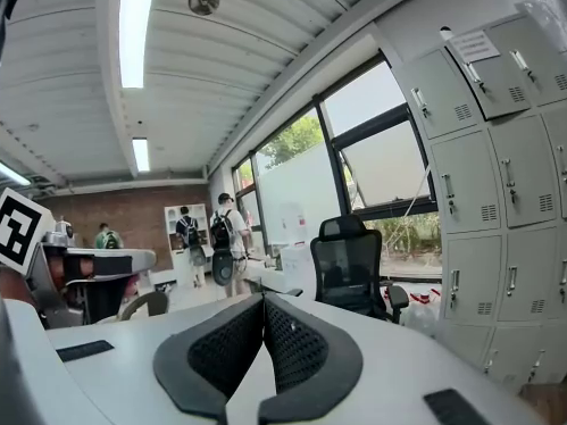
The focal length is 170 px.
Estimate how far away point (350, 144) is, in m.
1.659
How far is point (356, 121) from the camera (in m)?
1.539
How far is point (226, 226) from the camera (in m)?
2.052
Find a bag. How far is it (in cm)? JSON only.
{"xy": [222, 230], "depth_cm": 206.6}
